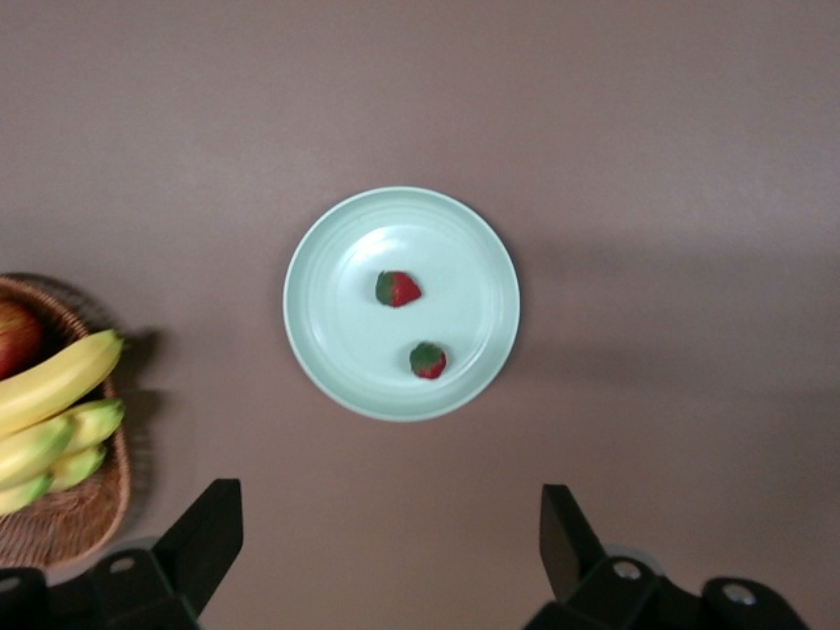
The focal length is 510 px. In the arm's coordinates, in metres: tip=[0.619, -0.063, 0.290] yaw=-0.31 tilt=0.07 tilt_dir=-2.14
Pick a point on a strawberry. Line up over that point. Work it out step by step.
Strawberry: at (398, 289)
Where the gripper would land: (418, 341)
Gap right in the picture: about -0.014 m
Gap up in the picture: about 0.049 m
Picture right, in the arm's axes = (cos(yaw), sin(yaw)) = (cos(-0.31), sin(-0.31)) = (0.952, -0.305)
Picture up, in the arm's axes = (-sin(yaw), cos(yaw)) = (0.305, 0.952)
Move = gap right * picture right + gap up * picture up = -0.014 * (0.952, -0.305) + 0.049 * (0.305, 0.952) = (0.002, 0.051) m
New position = tip + move = (0.619, -0.063) + (0.002, 0.051) = (0.621, -0.012) m
Distance to move = sqrt(0.002^2 + 0.051^2) = 0.051 m
Lined up to begin with (within 0.02 m)? 0.051 >= 0.02, so no
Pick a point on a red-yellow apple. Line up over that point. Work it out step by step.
Red-yellow apple: at (21, 334)
Where the gripper would land: (418, 341)
Gap right in the picture: about -0.325 m
Gap up in the picture: about 0.020 m
Picture right, in the arm's axes = (cos(yaw), sin(yaw)) = (cos(-0.31), sin(-0.31)) = (0.952, -0.305)
Picture up, in the arm's axes = (-sin(yaw), cos(yaw)) = (0.305, 0.952)
Move = gap right * picture right + gap up * picture up = -0.325 * (0.952, -0.305) + 0.020 * (0.305, 0.952) = (-0.303, 0.118) m
New position = tip + move = (0.619, -0.063) + (-0.303, 0.118) = (0.316, 0.055) m
Distance to move = sqrt((-0.303)^2 + 0.118^2) = 0.325 m
Lined up to begin with (within 0.02 m)? 0.325 >= 0.02, so no
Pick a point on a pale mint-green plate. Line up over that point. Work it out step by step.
Pale mint-green plate: at (351, 341)
Where the gripper would land: (418, 341)
Gap right in the picture: about -0.059 m
Gap up in the picture: about 0.001 m
Picture right, in the arm's axes = (cos(yaw), sin(yaw)) = (cos(-0.31), sin(-0.31)) = (0.952, -0.305)
Picture up, in the arm's axes = (-sin(yaw), cos(yaw)) = (0.305, 0.952)
Move = gap right * picture right + gap up * picture up = -0.059 * (0.952, -0.305) + 0.001 * (0.305, 0.952) = (-0.056, 0.019) m
New position = tip + move = (0.619, -0.063) + (-0.056, 0.019) = (0.563, -0.044) m
Distance to move = sqrt((-0.056)^2 + 0.019^2) = 0.059 m
Lined up to begin with (within 0.02 m)? 0.059 >= 0.02, so no
